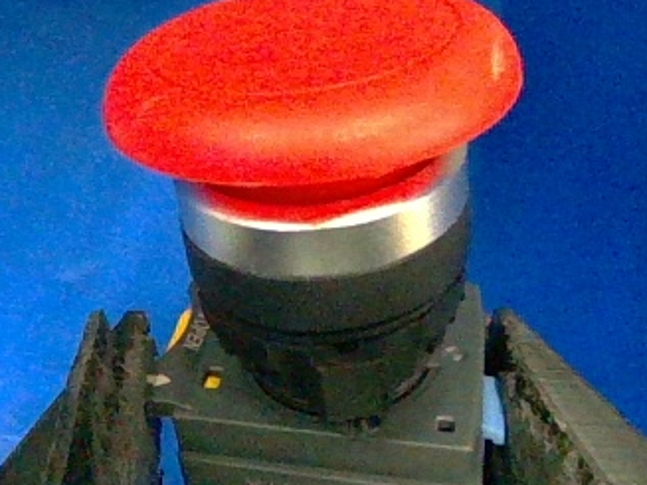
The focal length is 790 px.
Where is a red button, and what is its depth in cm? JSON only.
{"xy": [307, 86], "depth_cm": 6.7}
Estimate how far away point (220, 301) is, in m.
0.078
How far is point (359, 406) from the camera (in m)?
0.076
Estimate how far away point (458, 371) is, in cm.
8.1
